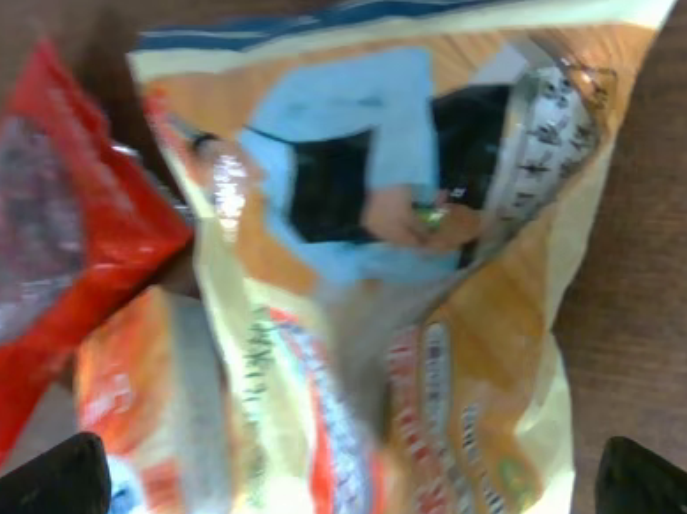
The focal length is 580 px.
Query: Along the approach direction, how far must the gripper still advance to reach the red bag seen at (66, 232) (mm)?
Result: 105 millimetres
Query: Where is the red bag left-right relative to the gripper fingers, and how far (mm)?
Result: left: 96 millimetres
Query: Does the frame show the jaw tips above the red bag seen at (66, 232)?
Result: no
